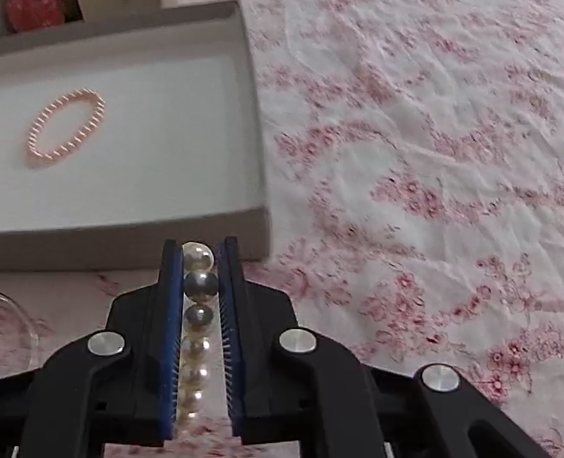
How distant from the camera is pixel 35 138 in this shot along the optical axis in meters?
0.271

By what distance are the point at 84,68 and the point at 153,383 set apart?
0.318 m

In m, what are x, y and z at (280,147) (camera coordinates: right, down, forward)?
(0.000, -0.046, 0.258)

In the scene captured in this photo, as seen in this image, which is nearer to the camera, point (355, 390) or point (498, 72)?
point (355, 390)

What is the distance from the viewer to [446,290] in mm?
196

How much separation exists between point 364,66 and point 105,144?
18.0 cm

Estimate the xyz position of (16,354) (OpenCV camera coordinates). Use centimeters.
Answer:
(-11.4, 6.2, 17.8)

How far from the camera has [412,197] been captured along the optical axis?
0.230 meters

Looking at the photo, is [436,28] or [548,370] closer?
[548,370]

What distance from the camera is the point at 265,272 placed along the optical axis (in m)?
0.208

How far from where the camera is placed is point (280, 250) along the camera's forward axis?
215 millimetres

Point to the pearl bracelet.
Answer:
[199,340]

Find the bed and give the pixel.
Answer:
[502,175]

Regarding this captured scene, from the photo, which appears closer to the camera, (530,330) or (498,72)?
(530,330)

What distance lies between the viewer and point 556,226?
211mm

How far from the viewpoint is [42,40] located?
12.35 inches

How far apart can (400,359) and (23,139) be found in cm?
26.3

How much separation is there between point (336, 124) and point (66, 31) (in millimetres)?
227

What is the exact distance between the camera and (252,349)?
8.0 cm
